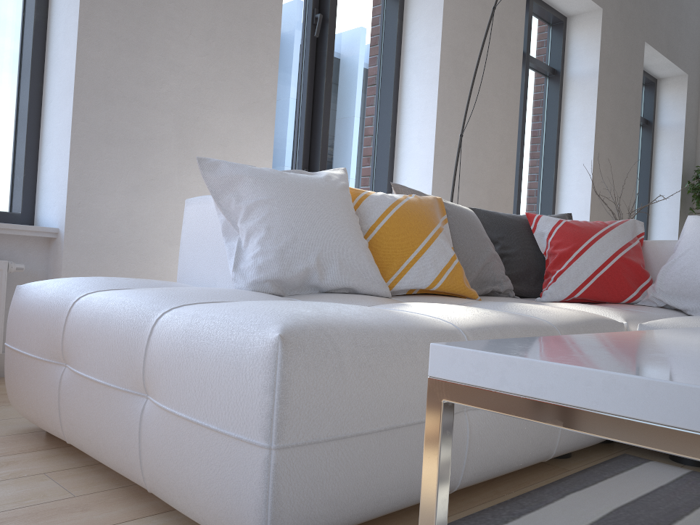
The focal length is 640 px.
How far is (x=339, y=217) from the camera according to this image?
1954 mm

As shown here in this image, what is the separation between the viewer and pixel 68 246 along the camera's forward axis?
8.38 feet

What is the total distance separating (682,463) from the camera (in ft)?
6.19

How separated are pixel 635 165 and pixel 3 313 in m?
5.91

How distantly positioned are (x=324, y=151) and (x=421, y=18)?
120cm

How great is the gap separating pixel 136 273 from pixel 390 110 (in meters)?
2.29

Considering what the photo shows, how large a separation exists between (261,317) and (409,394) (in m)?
0.31

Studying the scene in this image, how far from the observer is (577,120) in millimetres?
5925

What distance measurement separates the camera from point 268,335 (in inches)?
40.2

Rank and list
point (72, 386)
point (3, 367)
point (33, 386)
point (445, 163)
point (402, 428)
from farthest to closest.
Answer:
point (445, 163)
point (3, 367)
point (33, 386)
point (72, 386)
point (402, 428)

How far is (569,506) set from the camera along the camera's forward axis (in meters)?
1.43

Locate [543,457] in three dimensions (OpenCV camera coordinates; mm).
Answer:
(481, 483, 1593)

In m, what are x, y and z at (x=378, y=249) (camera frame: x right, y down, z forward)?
(0.09, -0.04, 2.11)

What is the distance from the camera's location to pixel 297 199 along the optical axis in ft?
6.25

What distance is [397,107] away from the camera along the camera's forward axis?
14.5ft

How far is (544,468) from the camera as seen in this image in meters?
1.76

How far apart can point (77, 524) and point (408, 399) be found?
665 mm

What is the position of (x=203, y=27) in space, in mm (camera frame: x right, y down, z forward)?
(-669, -1071, 2943)

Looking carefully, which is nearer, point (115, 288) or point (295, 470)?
point (295, 470)

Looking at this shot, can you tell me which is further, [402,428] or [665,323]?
[665,323]

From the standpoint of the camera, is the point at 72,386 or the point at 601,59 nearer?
the point at 72,386

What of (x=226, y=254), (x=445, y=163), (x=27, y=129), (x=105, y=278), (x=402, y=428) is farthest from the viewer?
(x=445, y=163)

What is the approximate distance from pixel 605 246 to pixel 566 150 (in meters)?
3.60
